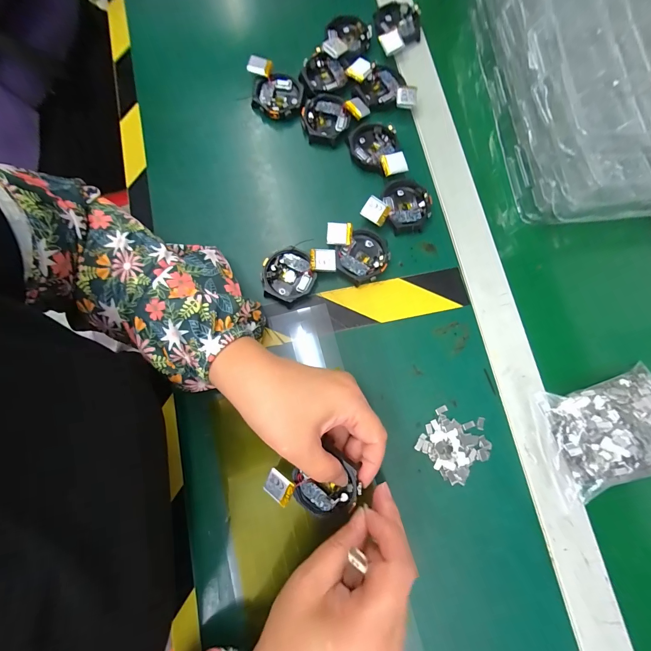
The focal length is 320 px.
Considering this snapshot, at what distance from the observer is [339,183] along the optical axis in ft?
1.10

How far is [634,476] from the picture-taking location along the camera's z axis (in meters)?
0.26

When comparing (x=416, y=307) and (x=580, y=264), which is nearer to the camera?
(x=416, y=307)

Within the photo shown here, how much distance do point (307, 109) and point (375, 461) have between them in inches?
13.78

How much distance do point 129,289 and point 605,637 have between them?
44.8 cm

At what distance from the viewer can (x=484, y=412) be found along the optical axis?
0.928ft

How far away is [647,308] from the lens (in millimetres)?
520

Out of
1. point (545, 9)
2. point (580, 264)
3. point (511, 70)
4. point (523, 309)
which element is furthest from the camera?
point (523, 309)

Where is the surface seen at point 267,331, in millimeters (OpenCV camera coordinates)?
(-53, 6, 295)

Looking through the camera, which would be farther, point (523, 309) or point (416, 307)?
point (523, 309)

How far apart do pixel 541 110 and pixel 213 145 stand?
0.32 m

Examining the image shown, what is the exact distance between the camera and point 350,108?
34.3 centimetres

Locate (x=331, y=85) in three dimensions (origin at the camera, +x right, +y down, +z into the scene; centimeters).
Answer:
(0.7, -26.1, 36.1)

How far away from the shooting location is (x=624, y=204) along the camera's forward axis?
299 mm

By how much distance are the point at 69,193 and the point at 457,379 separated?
0.34 metres

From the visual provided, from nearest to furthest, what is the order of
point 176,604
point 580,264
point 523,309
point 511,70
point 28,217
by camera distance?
point 28,217 → point 176,604 → point 511,70 → point 580,264 → point 523,309

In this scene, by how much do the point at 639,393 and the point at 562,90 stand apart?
0.26 m

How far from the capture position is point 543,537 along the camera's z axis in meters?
0.26

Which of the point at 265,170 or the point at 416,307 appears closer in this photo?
the point at 416,307

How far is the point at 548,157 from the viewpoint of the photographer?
306 mm

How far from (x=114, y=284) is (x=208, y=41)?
764 mm

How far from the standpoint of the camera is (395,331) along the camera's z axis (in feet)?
0.98

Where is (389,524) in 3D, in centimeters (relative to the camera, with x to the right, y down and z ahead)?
(3.9, 12.0, 19.0)
